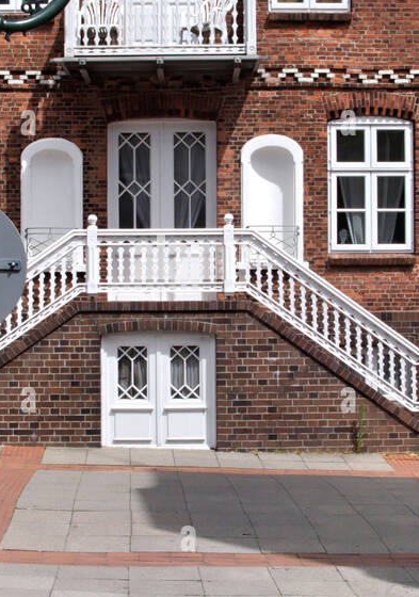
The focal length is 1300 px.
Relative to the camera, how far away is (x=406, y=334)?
788 inches

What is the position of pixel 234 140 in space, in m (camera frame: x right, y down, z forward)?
(0.38, -2.45, 20.21)

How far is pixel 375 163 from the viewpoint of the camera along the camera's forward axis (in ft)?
66.6

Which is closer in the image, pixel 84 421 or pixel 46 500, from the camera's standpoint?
pixel 46 500

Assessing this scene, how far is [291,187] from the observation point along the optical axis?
20354 millimetres

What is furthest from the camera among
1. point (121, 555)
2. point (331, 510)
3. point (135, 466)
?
point (135, 466)

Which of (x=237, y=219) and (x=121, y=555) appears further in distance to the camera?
(x=237, y=219)

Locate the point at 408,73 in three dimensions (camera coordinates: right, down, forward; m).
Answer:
(3.10, -3.50, 20.31)

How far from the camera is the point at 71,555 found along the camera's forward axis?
11576 millimetres

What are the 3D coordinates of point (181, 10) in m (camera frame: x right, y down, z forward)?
(-0.41, -4.26, 19.26)

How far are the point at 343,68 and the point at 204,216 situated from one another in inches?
124

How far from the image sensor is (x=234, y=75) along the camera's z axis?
1980 cm

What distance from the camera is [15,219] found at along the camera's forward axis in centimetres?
2005

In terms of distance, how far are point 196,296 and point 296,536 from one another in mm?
6007

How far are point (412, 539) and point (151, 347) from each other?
6378 millimetres

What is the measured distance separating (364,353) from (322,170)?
3.38 meters

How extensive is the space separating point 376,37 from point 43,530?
428 inches

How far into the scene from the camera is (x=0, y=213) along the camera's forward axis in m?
5.23

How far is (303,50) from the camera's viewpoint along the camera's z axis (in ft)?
66.6

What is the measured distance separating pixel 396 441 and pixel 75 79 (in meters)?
7.41

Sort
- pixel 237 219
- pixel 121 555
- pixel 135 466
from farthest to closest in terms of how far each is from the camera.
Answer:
pixel 237 219, pixel 135 466, pixel 121 555

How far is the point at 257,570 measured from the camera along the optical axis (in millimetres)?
11186

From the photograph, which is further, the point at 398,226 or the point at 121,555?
the point at 398,226
